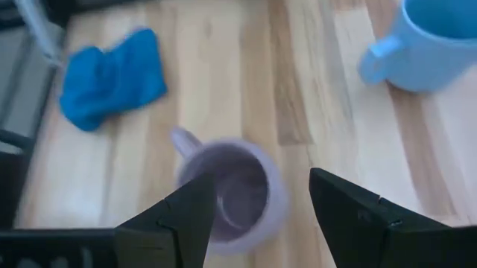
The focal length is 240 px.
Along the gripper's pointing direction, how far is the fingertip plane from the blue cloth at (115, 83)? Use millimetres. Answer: 248 mm
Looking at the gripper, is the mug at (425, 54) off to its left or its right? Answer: right
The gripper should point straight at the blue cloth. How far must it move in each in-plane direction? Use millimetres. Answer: left by 188 mm, then up by 5 mm
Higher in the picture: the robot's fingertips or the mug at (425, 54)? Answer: the mug at (425, 54)
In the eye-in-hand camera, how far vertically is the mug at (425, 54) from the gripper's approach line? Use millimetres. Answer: up by 48 mm
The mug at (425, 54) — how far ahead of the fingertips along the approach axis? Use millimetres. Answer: 127 mm
